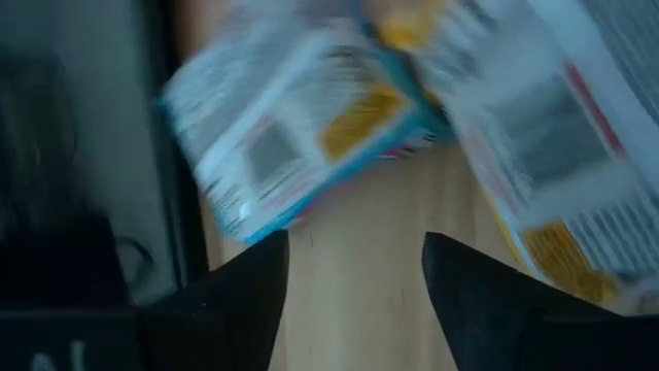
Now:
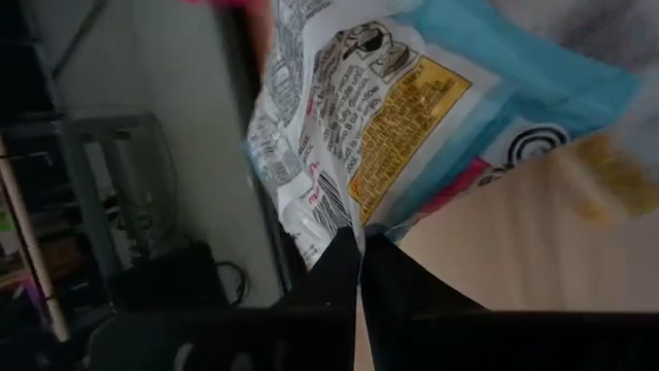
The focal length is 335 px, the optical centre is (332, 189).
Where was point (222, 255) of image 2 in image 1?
[124, 230]
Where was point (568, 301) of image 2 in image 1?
hidden
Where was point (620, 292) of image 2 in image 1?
hidden
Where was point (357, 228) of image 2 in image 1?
moved
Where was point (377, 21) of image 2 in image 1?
out of view
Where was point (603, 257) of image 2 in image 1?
hidden
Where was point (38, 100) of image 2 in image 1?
out of view
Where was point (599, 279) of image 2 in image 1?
hidden
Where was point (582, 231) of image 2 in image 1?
[489, 244]
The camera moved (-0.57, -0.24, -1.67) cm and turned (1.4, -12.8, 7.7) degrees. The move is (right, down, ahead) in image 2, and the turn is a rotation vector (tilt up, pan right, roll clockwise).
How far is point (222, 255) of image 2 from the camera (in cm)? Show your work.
Match in image 1: (124, 230)
Lens distortion: small
Without the rotation = (124, 230) rotated by (-1.4, 12.8, -7.7) degrees = (223, 254)
Shift in x = 223 - 222 = 1 px, too small to triangulate
Estimated depth ≈ 197.8 cm
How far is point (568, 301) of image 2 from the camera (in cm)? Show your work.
Match in image 1: hidden, so can't triangulate
Estimated depth ≈ 15.4 cm
